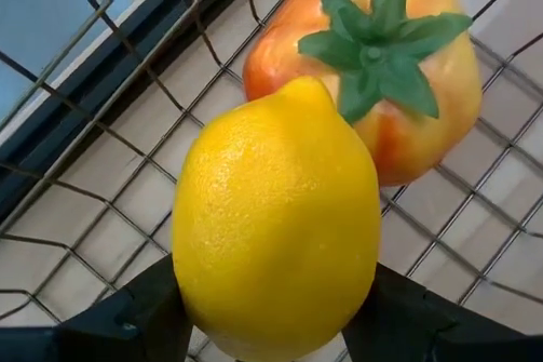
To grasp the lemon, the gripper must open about 4.8 centimeters.
